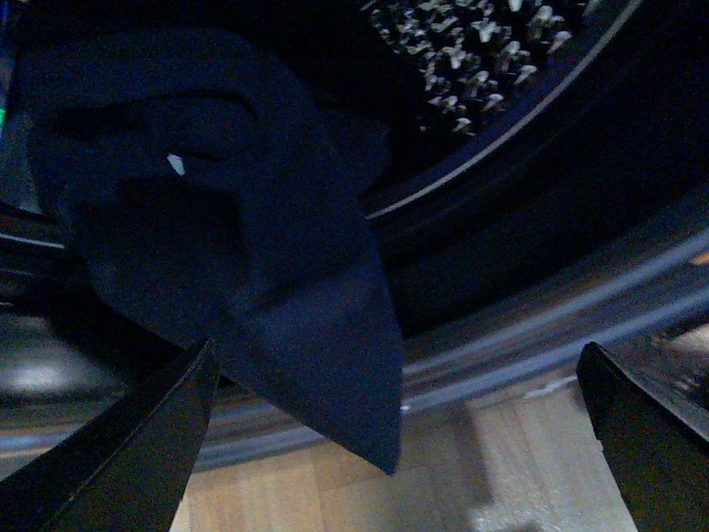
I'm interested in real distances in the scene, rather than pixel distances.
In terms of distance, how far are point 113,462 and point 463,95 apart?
0.404m

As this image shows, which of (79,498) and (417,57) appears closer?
(79,498)

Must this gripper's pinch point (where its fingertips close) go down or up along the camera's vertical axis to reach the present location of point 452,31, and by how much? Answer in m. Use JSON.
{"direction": "up", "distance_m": 0.237}

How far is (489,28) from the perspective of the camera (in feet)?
1.244

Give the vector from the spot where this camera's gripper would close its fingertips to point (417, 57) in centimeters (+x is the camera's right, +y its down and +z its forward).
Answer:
(4.9, -22.0, 31.1)

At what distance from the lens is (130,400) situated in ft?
0.255

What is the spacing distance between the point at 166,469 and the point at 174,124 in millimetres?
208

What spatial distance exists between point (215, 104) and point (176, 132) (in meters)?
0.026

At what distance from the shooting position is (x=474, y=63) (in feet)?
1.278

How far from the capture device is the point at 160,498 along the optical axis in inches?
3.09

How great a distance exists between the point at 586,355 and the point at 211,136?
0.214 meters

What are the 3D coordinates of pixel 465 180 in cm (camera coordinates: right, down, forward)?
(7.5, -6.2, 29.5)

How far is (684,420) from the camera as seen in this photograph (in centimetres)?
7.3

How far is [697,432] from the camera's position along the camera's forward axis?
70 mm

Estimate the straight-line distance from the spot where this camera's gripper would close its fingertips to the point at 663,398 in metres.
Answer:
0.051

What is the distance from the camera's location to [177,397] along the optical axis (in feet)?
0.264

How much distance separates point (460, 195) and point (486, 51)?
17.4 centimetres

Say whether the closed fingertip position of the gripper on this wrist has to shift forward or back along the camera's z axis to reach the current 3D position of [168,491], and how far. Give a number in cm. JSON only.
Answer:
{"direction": "back", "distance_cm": 2.1}

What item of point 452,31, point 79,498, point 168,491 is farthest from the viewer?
point 452,31

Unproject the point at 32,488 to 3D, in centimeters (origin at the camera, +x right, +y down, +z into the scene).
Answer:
(-4.4, 3.0, 6.0)

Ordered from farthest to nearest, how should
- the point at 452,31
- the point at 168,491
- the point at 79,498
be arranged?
1. the point at 452,31
2. the point at 168,491
3. the point at 79,498

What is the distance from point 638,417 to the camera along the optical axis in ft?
0.265

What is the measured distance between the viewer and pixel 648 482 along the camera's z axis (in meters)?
0.079

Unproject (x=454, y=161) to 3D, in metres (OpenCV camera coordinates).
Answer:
(0.070, -0.077, 0.308)
